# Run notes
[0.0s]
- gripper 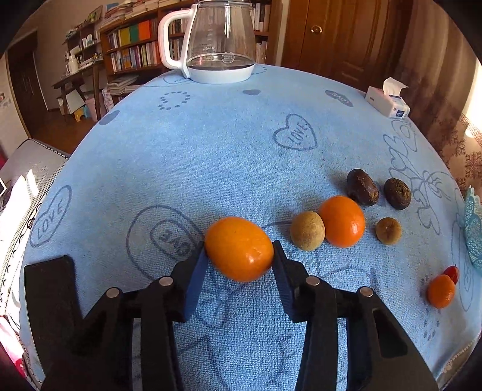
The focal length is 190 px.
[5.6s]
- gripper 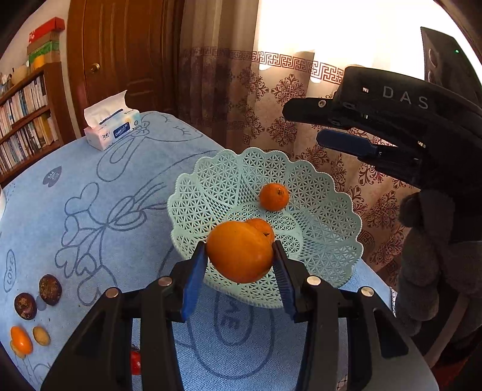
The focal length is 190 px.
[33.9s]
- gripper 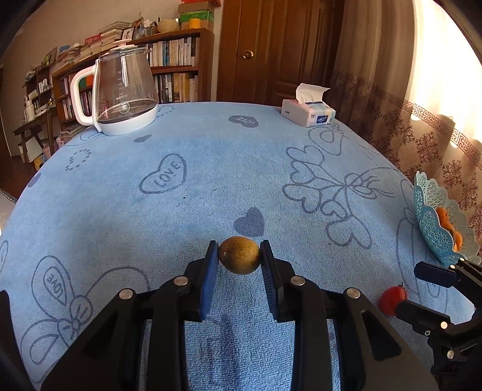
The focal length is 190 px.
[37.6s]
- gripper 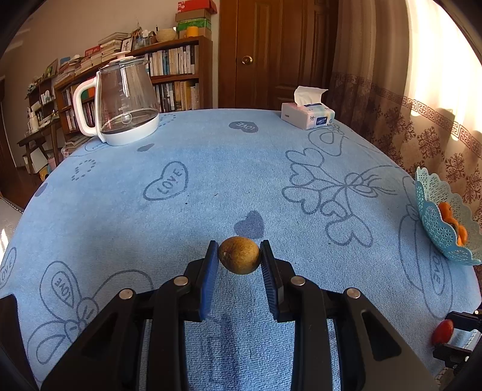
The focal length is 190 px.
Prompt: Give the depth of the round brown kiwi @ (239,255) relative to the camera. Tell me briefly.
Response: Estimated at 107 millimetres.

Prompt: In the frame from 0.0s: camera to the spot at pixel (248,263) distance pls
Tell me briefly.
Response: I'd say 95 millimetres.

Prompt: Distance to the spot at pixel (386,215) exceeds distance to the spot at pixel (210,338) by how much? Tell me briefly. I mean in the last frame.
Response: Looks like 95 millimetres.

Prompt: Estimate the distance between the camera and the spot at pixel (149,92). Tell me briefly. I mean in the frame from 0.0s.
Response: Depth: 262 millimetres.

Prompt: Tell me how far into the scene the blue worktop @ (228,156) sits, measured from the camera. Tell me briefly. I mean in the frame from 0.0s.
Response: 181 millimetres.

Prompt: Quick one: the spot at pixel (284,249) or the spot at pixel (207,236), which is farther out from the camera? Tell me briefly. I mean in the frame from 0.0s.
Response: I think the spot at pixel (284,249).

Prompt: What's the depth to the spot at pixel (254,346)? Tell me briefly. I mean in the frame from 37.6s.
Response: I'd estimate 96 millimetres.

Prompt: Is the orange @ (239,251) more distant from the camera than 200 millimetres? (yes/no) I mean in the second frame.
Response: no

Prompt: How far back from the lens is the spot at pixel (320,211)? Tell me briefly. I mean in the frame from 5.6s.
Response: 235 millimetres from the camera.

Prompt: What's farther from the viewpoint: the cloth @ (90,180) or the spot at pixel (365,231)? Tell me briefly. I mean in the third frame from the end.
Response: It's the spot at pixel (365,231).

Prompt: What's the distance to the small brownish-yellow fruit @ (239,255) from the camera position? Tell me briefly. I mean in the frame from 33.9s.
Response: I'd estimate 107 millimetres.

